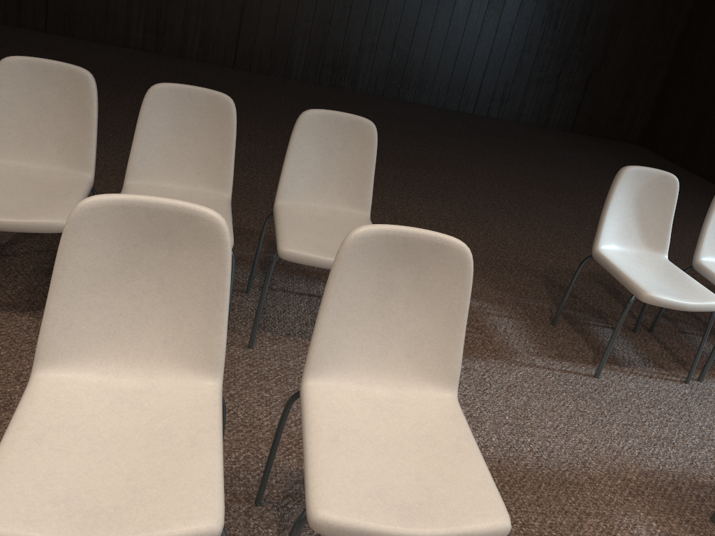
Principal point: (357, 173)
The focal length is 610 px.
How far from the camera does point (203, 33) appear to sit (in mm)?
7312

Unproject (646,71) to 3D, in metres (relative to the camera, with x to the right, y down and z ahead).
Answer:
(4.01, -1.41, 8.47)

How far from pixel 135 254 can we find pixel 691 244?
483 centimetres

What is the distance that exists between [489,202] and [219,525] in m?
3.93

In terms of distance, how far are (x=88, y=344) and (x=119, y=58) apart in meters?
5.79

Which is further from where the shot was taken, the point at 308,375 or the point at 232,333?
the point at 232,333

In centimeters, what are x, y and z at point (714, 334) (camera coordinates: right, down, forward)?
(205, 92, 351)

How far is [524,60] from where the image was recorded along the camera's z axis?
8109mm

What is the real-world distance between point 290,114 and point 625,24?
16.2ft

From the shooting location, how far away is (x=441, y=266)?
163cm

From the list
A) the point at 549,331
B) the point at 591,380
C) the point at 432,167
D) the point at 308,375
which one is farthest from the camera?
the point at 432,167

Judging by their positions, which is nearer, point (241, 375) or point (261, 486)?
point (261, 486)

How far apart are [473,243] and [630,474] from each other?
1.86 m

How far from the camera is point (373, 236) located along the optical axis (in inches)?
61.7

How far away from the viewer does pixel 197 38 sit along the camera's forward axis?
7.32m

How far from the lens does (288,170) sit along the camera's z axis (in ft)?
8.63

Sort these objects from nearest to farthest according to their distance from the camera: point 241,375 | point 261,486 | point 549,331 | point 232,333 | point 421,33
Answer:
1. point 261,486
2. point 241,375
3. point 232,333
4. point 549,331
5. point 421,33

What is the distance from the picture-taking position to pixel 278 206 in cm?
262

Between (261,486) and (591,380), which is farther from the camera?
(591,380)

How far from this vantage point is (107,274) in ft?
4.74

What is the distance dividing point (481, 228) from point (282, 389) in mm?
2350

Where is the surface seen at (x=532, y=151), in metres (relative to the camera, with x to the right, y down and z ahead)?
(1.98, -0.25, 6.93)

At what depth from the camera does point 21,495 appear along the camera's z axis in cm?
112
